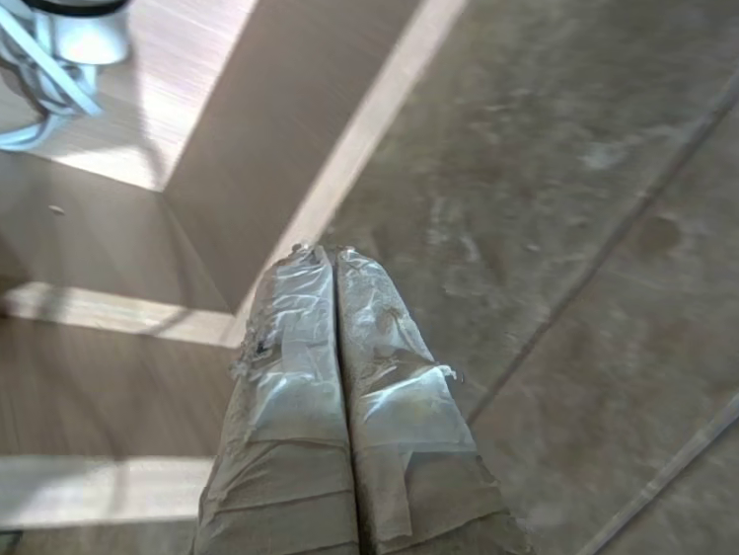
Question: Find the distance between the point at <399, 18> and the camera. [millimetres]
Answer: 261 millimetres

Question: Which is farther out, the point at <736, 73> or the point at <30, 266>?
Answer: the point at <736, 73>

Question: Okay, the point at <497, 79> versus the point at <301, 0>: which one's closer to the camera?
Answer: the point at <301, 0>

